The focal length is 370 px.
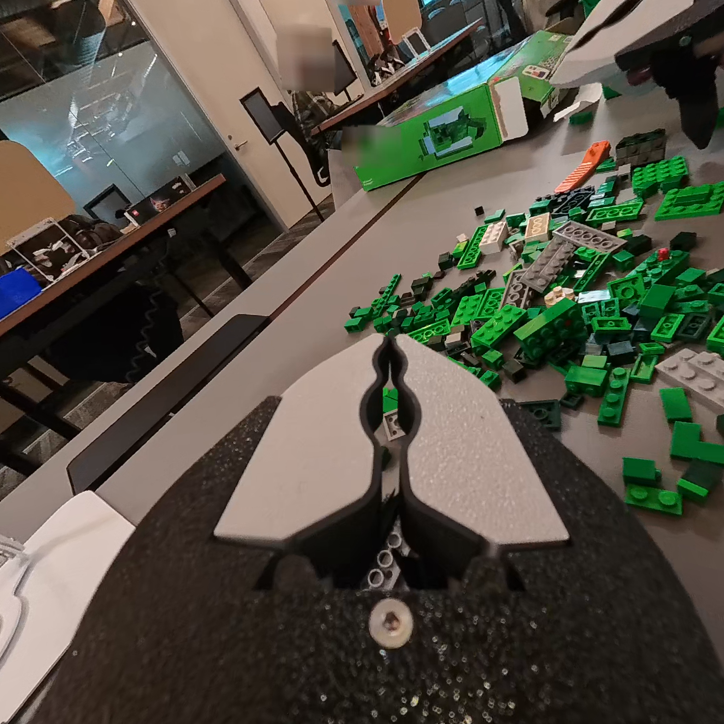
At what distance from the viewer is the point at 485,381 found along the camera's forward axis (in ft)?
0.65

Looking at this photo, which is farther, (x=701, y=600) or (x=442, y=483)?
(x=701, y=600)

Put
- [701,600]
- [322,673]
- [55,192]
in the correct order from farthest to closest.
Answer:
1. [55,192]
2. [701,600]
3. [322,673]

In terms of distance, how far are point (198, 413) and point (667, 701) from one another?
37.2 cm

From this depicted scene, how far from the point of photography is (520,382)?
19.3 cm

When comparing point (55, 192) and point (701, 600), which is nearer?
point (701, 600)

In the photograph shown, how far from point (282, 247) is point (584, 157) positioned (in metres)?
3.77

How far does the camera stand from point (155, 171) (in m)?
3.44

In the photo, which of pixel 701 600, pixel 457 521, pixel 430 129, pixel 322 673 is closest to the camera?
pixel 322 673

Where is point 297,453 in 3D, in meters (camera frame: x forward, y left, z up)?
(0.081, 0.014, -0.020)

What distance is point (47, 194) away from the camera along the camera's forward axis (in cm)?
128.8

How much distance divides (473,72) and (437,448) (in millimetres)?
697

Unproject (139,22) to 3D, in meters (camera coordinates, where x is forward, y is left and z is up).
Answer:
(3.176, 1.789, 2.748)

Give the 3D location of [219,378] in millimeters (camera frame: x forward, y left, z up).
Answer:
(397, 147, -18)

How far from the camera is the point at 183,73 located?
135.69 inches

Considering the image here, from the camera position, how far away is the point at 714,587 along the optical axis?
10.2 centimetres

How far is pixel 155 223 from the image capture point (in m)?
1.47

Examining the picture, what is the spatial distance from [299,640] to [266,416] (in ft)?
0.17

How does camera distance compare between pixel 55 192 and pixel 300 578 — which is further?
pixel 55 192

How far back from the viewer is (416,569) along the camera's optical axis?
151 millimetres

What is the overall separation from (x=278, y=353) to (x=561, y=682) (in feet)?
1.14

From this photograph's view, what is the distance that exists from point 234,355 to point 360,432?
0.38m

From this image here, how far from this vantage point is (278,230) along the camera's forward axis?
423.9 centimetres
